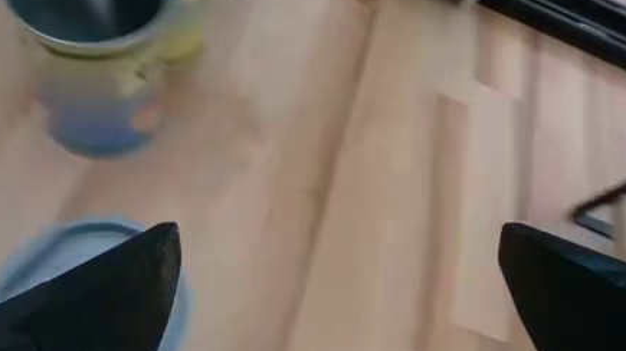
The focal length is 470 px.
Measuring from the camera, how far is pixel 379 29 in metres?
0.384

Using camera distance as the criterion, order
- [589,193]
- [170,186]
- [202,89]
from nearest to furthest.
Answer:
[170,186] < [202,89] < [589,193]

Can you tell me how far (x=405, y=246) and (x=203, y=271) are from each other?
0.127 meters

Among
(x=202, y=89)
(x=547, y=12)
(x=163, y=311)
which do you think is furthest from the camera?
(x=547, y=12)

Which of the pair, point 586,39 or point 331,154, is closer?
point 331,154

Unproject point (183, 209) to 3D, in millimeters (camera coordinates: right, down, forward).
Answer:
(-74, 19, 267)

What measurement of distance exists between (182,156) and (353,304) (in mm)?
135

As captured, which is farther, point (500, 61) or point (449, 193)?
point (500, 61)

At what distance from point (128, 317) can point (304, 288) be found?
0.639 ft

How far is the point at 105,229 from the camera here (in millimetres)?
172

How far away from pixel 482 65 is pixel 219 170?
25.3 centimetres

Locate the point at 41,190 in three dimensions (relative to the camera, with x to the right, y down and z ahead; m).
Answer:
(-0.146, 0.008, 0.246)

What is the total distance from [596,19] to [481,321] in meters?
0.348

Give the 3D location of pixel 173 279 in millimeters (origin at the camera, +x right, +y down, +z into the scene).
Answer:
(-30, 22, 99)

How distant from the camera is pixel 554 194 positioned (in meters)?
0.361

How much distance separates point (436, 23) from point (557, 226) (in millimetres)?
196

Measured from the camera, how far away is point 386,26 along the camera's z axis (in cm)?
38.8

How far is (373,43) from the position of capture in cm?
37.4

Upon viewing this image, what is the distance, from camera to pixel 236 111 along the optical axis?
12.08 inches

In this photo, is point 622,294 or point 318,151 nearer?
point 622,294

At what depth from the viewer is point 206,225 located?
267mm

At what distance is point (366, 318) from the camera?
0.272 m

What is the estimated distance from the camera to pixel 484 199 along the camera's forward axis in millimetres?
338
